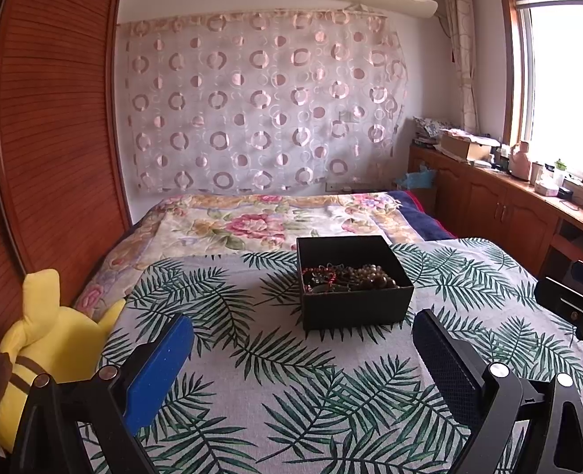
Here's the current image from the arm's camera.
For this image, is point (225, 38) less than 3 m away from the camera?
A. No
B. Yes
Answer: B
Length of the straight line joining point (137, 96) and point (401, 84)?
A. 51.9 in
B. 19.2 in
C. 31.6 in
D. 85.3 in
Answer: D
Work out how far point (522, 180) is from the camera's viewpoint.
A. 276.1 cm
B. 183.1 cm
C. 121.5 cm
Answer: C
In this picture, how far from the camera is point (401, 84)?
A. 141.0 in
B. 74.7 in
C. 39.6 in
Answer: B
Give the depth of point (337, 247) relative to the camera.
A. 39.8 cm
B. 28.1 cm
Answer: A
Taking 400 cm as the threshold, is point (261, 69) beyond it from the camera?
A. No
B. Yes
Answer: A
